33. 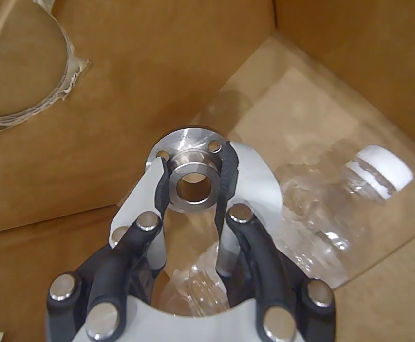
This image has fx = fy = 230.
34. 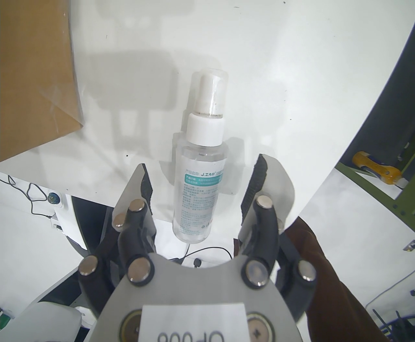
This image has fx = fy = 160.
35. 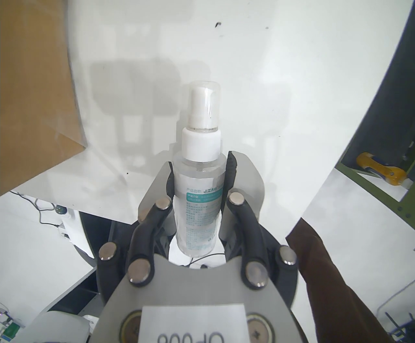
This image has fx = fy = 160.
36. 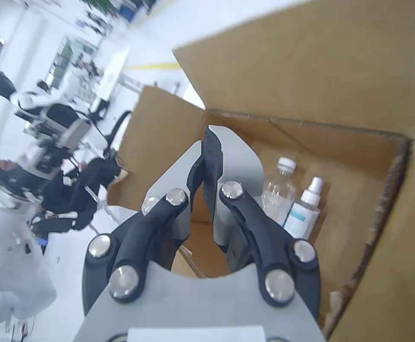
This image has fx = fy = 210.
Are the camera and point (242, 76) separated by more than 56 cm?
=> No
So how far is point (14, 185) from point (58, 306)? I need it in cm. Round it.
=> 389 cm
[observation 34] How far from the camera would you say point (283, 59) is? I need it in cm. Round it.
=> 10 cm
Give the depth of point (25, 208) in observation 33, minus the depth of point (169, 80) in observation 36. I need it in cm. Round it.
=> -230 cm
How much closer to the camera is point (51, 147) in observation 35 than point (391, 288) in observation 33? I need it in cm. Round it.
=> 4 cm
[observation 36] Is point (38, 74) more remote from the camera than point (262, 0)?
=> Yes
